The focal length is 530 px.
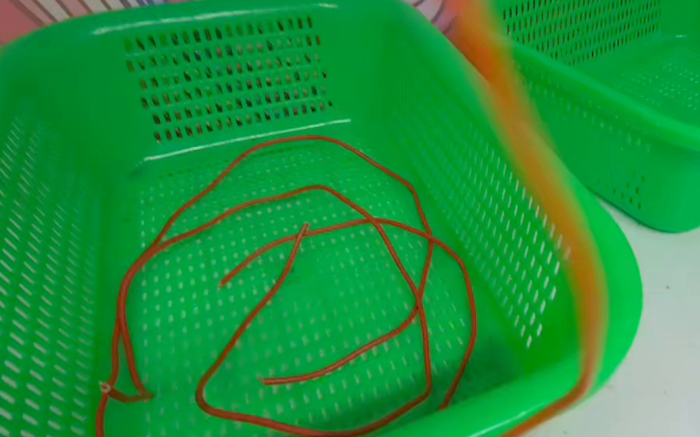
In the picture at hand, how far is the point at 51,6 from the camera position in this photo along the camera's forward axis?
1.381 ft

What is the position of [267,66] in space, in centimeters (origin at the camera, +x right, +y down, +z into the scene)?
(-5.7, -10.9, 44.8)

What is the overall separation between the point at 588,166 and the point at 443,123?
0.366 ft

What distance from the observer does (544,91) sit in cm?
34.5

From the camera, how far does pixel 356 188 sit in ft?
1.340

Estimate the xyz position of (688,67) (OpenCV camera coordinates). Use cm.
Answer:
(36.1, -15.5, 50.1)

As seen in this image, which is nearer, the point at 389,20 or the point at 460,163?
the point at 460,163

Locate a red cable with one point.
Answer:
(346,191)

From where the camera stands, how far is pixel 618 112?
0.948 feet

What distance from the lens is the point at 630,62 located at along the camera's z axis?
0.516 meters

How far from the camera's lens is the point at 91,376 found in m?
0.294

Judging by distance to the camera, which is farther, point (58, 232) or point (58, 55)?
point (58, 55)

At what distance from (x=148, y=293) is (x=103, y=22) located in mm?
181

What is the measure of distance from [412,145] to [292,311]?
0.155 metres

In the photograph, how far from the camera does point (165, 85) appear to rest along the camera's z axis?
437 millimetres

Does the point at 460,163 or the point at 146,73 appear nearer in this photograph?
the point at 460,163

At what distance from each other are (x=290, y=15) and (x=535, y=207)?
0.874 feet

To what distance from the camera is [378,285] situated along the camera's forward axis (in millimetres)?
331
